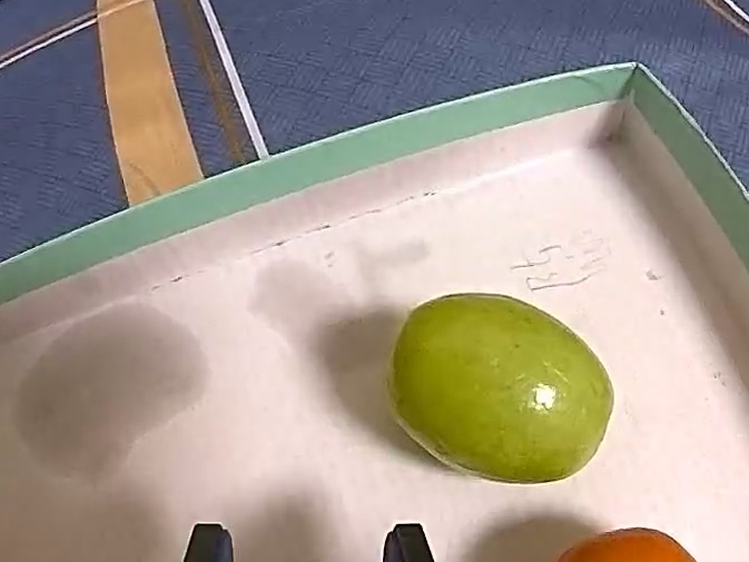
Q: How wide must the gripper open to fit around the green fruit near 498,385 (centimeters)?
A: 4.8 cm.
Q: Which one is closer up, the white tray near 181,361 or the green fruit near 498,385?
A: The green fruit.
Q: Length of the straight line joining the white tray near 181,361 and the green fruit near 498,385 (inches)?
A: 3.6 in.
